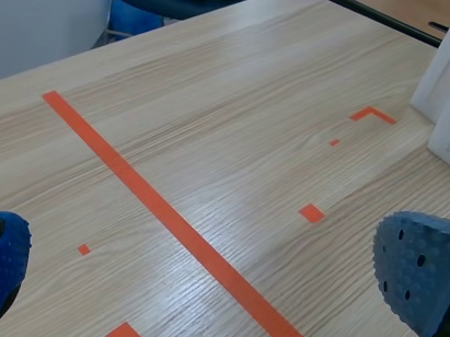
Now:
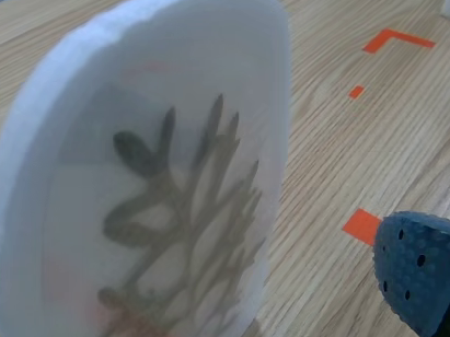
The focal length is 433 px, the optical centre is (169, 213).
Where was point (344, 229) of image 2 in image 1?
[299, 212]
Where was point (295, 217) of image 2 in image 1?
[276, 200]
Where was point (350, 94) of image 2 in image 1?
[330, 143]
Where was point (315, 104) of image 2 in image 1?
[308, 144]
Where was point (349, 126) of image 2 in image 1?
[323, 161]
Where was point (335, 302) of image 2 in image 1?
[283, 241]
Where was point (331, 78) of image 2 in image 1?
[323, 131]
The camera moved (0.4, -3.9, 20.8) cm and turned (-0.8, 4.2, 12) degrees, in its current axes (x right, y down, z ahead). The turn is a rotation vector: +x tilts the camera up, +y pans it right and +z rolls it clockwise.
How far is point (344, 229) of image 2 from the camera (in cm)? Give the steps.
In image 1: (299, 212)
Lens distortion: small
Corrected for the turn = (299, 212) rotated by (0.8, -4.2, -12) degrees = (262, 183)
Parallax in x = 262 − 344 = -82 px
Pixels from centre = 262 − 169 = 93 px
Depth = (focal length × move right − pixels from centre × move ahead) / parallax = (433 × 0.4 − 93 × 20.8) / (-82) = (173.2 − 1934.4) / (-82) = -1761.2 / (-82) = 21.5 cm
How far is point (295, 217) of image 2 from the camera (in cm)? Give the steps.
In image 1: (276, 200)
Lens distortion: small
Corrected for the turn = (276, 200) rotated by (0.8, -4.2, -12) degrees = (238, 176)
Parallax in x = 238 − 295 = -57 px
Pixels from centre = 238 − 169 = 69 px
Depth = (focal length × move right − pixels from centre × move ahead) / parallax = (433 × 0.4 − 69 × 20.8) / (-57) = (173.2 − 1435.2) / (-57) = -1262 / (-57) = 22.1 cm
